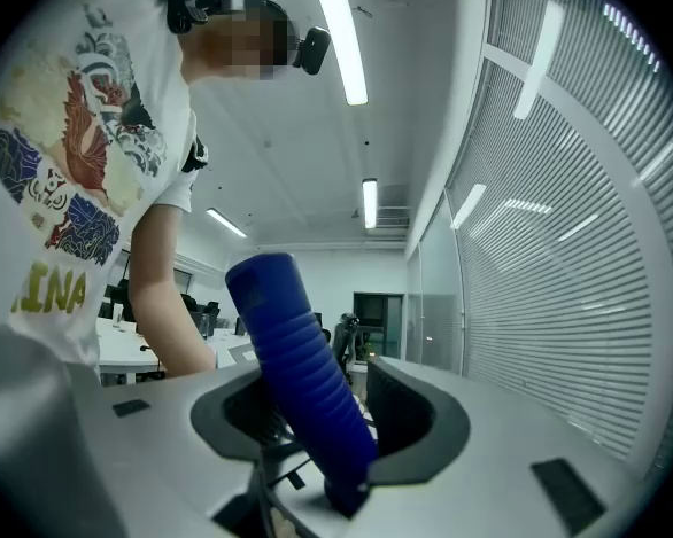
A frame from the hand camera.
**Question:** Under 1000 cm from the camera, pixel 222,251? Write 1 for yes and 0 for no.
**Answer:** 1

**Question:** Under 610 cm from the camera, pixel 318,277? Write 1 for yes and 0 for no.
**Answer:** 1

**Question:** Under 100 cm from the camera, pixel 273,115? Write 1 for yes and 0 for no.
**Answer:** 0

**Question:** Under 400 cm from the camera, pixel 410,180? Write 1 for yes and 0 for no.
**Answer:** 1

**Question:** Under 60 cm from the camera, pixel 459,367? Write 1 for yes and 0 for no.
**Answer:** 0

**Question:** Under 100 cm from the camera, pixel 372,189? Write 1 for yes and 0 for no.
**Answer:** 0

